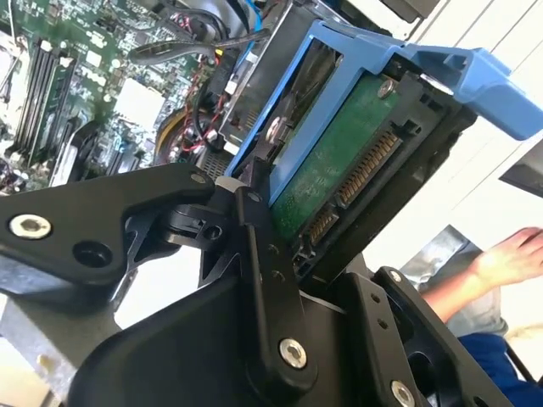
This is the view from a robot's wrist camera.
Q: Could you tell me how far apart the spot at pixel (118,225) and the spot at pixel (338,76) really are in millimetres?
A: Around 91 mm, point to point.
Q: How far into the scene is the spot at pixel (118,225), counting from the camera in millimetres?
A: 76 mm or so.
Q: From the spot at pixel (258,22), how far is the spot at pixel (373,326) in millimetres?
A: approx 242 mm
